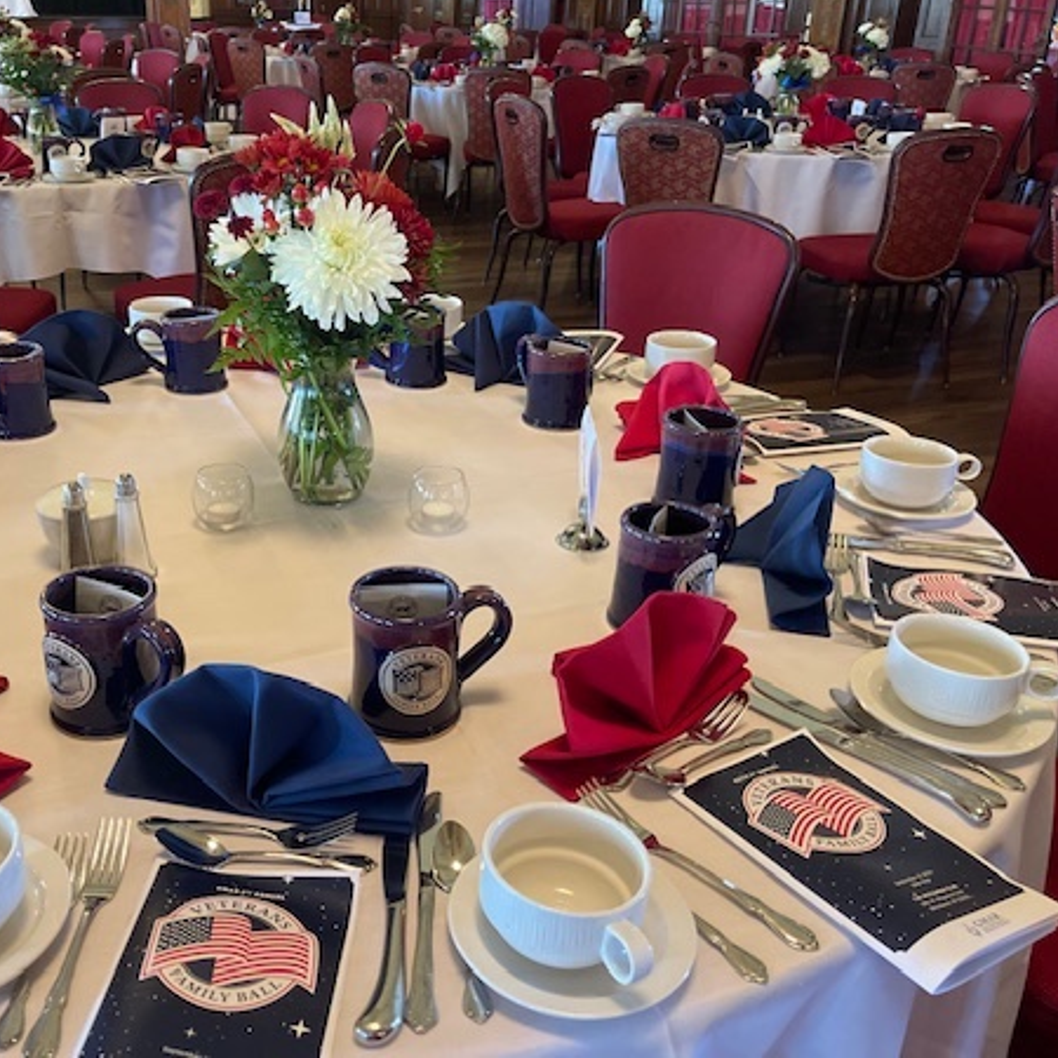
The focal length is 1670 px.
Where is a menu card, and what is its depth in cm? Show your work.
Location: (873, 864)
Edge pixels: (713, 774), (1023, 948)
Size in pixels = √((1023 - 713)² + (948 - 774)²) = 355 px
Physical size ≈ 18.9 cm
Distance = focal length · physical size / size in pixels = 1670 · 18.9 / 355 = 88.9 cm
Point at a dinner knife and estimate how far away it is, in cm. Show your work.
Location: (882, 746)
Edge pixels: (753, 682), (1005, 805)
Size in pixels = √((1005 - 753)² + (805 - 682)²) = 280 px
Physical size ≈ 15.9 cm
Distance = focal length · physical size / size in pixels = 1670 · 15.9 / 280 = 94.8 cm
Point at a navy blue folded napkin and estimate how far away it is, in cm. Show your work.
Location: (264, 753)
Edge pixels: (130, 727), (426, 786)
Size in pixels = √((426 - 130)² + (786 - 727)²) = 302 px
Physical size ≈ 16.9 cm
Distance = focal length · physical size / size in pixels = 1670 · 16.9 / 302 = 93.5 cm
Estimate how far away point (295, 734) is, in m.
0.942
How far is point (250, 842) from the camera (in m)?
0.908
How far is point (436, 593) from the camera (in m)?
1.017
